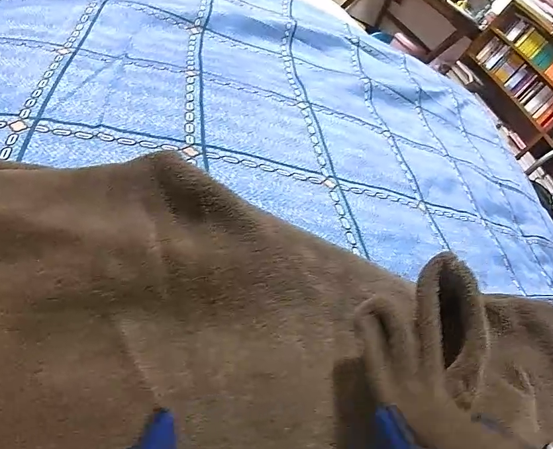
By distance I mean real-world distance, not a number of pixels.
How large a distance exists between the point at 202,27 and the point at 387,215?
31.8cm

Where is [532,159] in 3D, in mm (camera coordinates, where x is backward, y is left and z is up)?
(-1942, -1402, 436)

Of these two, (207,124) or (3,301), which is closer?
(3,301)

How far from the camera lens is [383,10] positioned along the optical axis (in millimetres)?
3172

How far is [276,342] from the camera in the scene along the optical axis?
0.609 ft

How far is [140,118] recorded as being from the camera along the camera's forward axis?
0.290 metres

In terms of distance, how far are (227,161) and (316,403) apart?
0.192 meters

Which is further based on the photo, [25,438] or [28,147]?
[28,147]

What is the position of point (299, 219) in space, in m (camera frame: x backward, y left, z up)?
(-0.301, -0.017, 0.004)

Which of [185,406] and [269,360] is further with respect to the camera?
[269,360]

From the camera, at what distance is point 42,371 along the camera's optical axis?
5.10 inches

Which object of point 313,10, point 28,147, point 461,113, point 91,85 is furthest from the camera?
point 461,113

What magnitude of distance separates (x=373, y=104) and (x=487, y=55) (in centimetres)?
231.2

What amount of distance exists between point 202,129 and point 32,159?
14.0 centimetres

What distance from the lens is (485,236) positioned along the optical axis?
18.16 inches

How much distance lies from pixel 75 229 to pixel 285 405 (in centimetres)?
12.4

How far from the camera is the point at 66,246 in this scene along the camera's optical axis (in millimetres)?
164

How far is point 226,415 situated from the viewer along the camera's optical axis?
15.4 cm

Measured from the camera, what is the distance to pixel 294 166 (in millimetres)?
347

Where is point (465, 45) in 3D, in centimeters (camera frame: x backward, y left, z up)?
(-234.0, -122.4, 126.0)

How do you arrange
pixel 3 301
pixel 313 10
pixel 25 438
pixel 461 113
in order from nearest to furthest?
pixel 25 438 → pixel 3 301 → pixel 313 10 → pixel 461 113

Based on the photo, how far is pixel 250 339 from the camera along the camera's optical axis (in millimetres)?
182

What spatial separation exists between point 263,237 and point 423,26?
335.0cm
